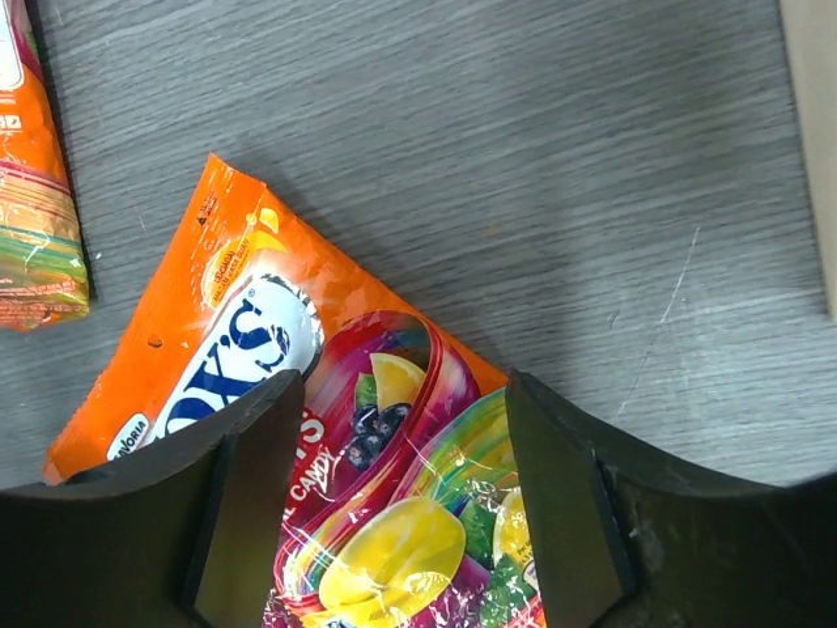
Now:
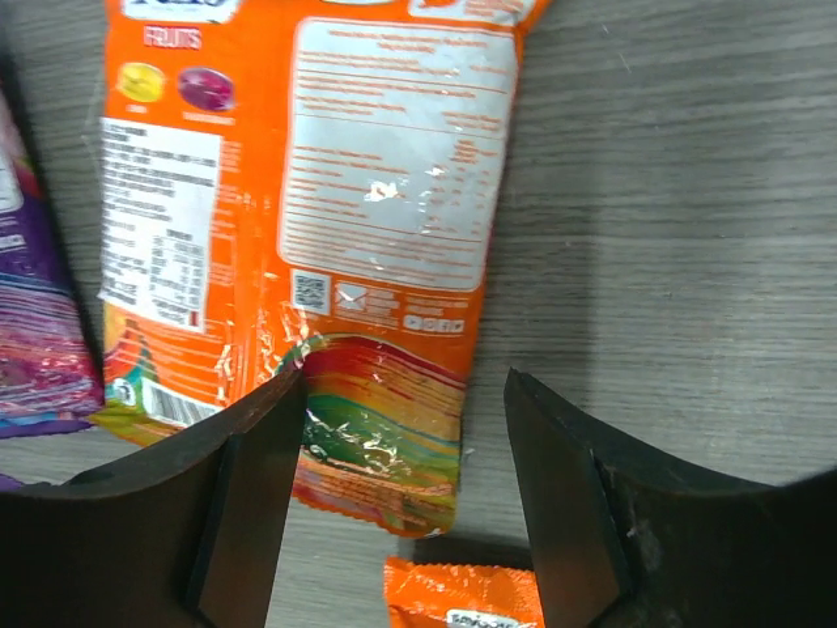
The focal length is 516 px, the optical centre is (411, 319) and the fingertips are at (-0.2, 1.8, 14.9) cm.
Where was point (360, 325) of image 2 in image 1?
out of view
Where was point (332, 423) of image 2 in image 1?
out of view
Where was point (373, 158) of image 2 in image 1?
out of view
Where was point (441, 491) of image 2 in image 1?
[65, 288]
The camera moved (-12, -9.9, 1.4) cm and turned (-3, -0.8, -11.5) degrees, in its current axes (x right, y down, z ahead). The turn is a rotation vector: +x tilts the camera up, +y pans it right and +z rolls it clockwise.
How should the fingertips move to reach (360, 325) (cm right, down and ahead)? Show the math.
In image 1: out of view, so can't triangulate
Depth: about 14.3 cm
Right of the camera = (x - centre x) * depth / focal length = (360 - 411) * 14.3 / 516 = -1.4 cm
Down from the camera = (y - centre y) * depth / focal length = (325 - 319) * 14.3 / 516 = 0.2 cm
Offset = (right, down, depth) - fingertips = (-1.4, 0.2, 14.3) - (-0.2, 1.8, 14.9) = (-1.2, -1.6, -0.6) cm
Would closing now pinch that exact spot? maybe
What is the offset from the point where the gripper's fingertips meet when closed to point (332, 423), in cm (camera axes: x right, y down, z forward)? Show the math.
In image 1: out of view, so can't triangulate
Depth: about 15.3 cm
Right of the camera = (x - centre x) * depth / focal length = (332 - 411) * 15.3 / 516 = -2.3 cm
Down from the camera = (y - centre y) * depth / focal length = (423 - 319) * 15.3 / 516 = 3.1 cm
Offset = (right, down, depth) - fingertips = (-2.3, 3.1, 15.3) - (-0.2, 1.8, 14.9) = (-2.1, 1.3, 0.4) cm
Would closing now pinch that exact spot? maybe
